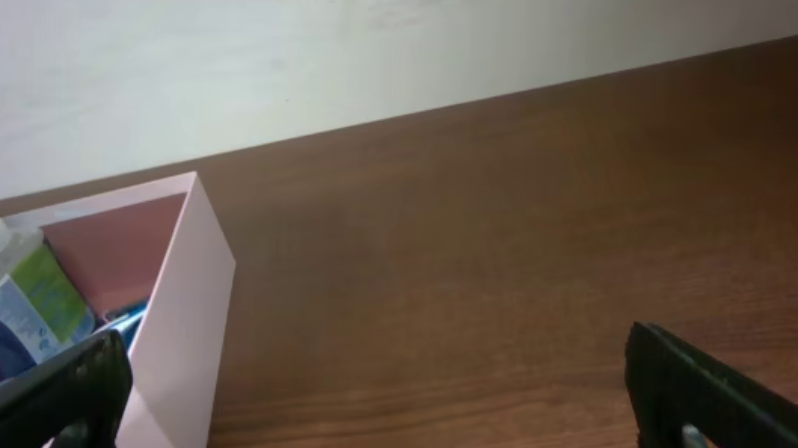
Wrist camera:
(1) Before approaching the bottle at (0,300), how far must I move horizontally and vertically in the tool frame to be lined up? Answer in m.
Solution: Move the gripper 0.22 m to the left and 0.12 m down.
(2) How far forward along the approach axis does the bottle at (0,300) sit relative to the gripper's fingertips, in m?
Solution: Something like 0.16 m.
